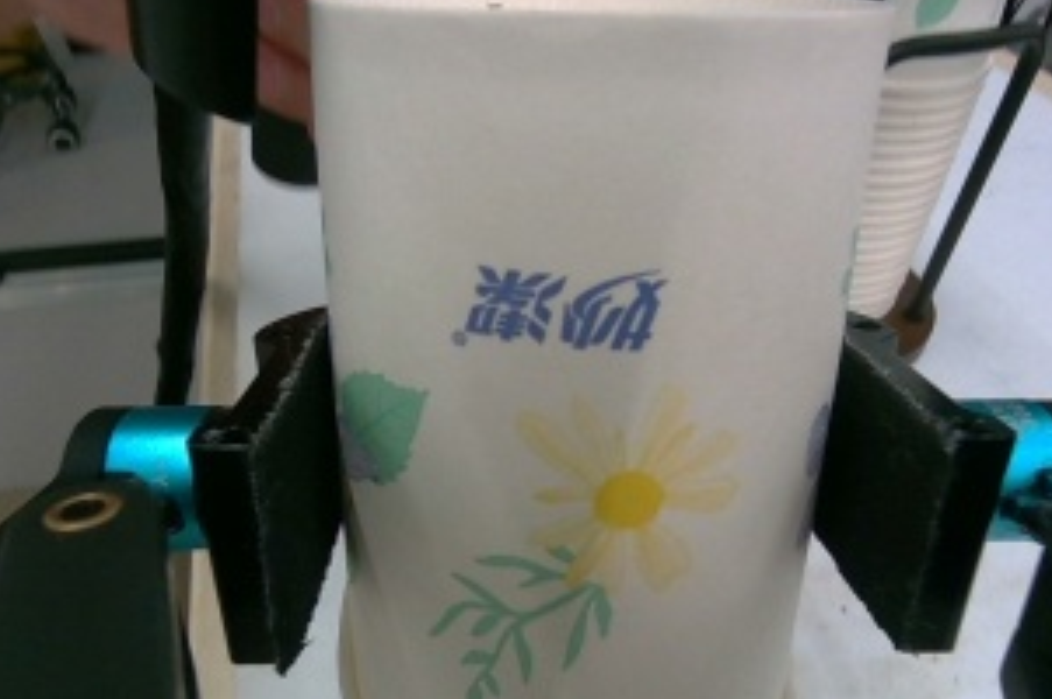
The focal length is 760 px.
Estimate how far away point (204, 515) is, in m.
0.08
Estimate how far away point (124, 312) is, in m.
1.32
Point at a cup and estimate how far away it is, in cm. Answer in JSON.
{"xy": [595, 141], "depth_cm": 6.4}
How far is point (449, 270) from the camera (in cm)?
7.1
